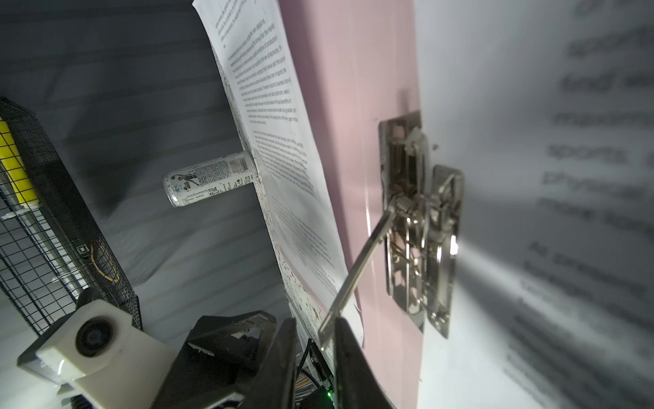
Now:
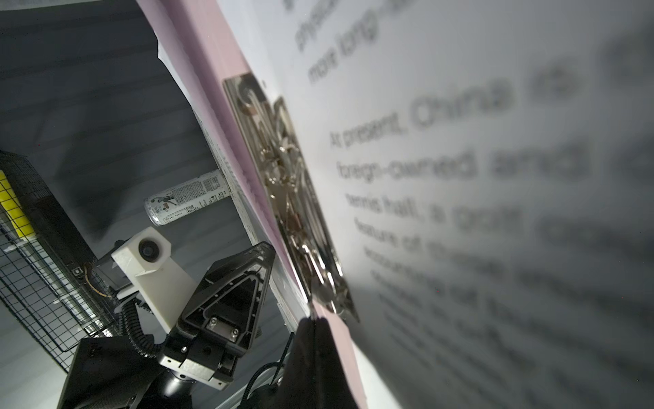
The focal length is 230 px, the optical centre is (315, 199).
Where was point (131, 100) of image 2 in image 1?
[156, 64]
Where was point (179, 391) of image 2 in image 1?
out of view
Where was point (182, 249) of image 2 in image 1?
[196, 234]
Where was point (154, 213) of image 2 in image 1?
[174, 192]
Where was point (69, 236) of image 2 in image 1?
[76, 209]
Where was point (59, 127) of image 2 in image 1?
[75, 86]
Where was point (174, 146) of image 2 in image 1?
[198, 121]
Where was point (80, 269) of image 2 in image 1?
[86, 247]
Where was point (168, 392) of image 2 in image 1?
out of view
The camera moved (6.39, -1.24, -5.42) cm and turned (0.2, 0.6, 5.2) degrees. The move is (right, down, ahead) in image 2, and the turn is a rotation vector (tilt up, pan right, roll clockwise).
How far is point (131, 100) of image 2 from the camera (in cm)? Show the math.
Same point in image 1: (156, 64)
Lens distortion: small, but non-square pixels can throw off triangulation
Estimated depth: about 48.1 cm
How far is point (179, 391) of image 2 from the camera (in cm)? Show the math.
Same point in image 1: out of view, so can't triangulate
Estimated depth: about 23.9 cm
